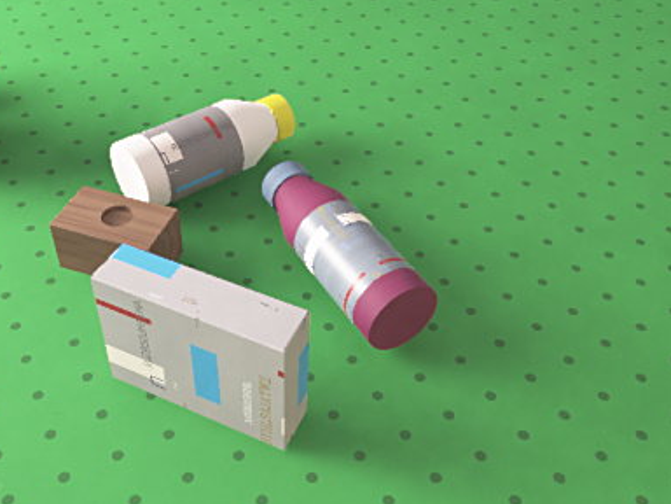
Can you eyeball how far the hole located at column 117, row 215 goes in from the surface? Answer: Roughly 0.4 cm.
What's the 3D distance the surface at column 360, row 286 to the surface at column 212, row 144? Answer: Roughly 14.3 cm.
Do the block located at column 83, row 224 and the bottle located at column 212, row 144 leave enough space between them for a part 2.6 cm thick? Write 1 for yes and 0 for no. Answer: 0
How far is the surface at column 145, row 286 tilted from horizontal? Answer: Roughly 1°.
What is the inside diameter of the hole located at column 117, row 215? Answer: Roughly 1.8 cm.
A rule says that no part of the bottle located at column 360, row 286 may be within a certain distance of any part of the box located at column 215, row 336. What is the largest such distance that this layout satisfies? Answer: Roughly 4.3 cm.
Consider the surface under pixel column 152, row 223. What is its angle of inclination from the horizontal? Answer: Roughly 1°.
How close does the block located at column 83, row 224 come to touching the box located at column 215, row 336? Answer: Roughly 3.6 cm.
